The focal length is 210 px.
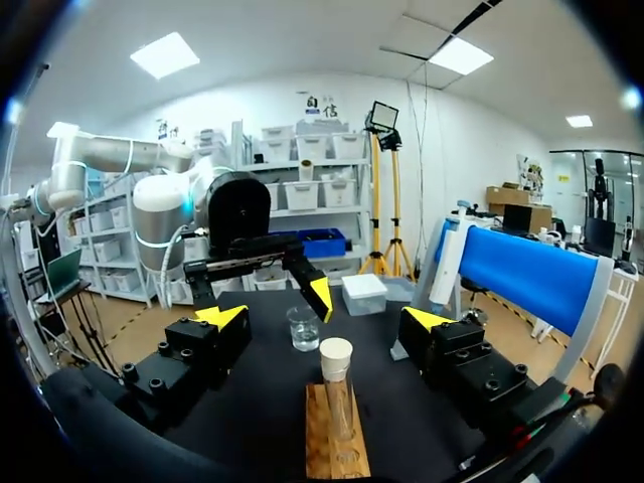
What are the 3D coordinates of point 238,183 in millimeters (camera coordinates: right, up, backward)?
(-83, 49, -185)

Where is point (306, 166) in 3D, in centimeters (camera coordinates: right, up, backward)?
(-15.4, 53.2, -157.4)

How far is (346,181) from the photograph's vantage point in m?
1.73

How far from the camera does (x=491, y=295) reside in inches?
69.52

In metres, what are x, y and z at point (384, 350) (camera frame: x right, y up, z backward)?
(0.122, -0.240, -0.384)

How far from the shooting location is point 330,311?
7.00 inches

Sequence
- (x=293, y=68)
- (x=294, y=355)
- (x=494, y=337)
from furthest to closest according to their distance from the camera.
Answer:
(x=293, y=68), (x=494, y=337), (x=294, y=355)

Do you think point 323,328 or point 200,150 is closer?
point 323,328

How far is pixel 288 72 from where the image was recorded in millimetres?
1992

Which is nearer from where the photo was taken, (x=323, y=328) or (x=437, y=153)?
(x=323, y=328)

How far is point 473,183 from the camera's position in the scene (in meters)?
2.51

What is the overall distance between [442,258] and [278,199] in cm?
180.4

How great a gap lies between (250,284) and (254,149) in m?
1.43

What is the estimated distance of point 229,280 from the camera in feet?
6.17

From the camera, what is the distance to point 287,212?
1.78 metres

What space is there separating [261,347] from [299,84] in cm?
262.9

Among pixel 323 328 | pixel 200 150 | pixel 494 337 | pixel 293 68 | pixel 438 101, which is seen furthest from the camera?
pixel 438 101

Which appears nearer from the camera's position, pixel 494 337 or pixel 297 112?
pixel 494 337

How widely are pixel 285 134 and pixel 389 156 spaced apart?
1250 millimetres

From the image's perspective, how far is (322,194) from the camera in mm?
1851

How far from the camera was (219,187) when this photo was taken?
17.7 cm

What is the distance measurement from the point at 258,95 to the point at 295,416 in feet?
8.99

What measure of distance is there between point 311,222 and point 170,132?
7.328ft
